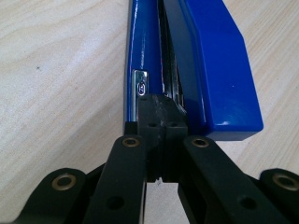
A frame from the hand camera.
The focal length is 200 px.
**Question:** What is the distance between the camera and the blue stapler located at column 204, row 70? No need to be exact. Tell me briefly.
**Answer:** Approximately 9 cm.

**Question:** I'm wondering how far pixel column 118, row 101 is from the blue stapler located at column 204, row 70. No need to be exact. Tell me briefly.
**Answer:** It comes to 6 cm.

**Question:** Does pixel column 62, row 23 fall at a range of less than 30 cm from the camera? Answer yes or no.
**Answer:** Yes.

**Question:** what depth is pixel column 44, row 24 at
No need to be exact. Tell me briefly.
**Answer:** Approximately 13 cm.

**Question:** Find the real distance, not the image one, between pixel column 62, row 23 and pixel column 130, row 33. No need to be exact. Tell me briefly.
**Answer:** roughly 4 cm

